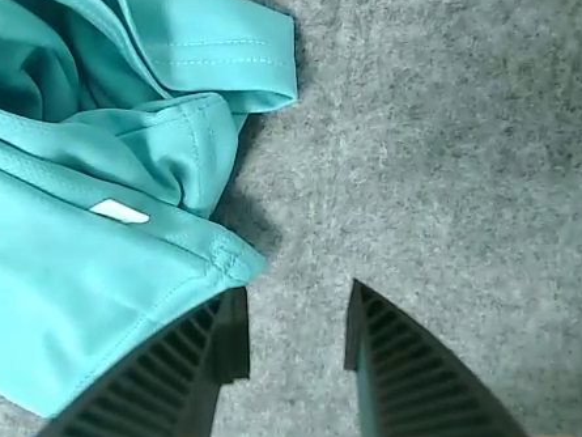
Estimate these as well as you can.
**For my depth test, please say which of the surface at 491,335 and the surface at 25,223 is the farther object.**
the surface at 491,335

**Depth to the surface at 412,272, please. (in m)**
0.224 m

**How far from the camera would you say the surface at 39,414 is, in m?**
0.243 m

**What's the camera depth reading for the surface at 275,367, in m?**
0.241 m

**Is the crumpled teal shirt @ 22,178 less than 0.093 m from the camera? (Y/N)**
N

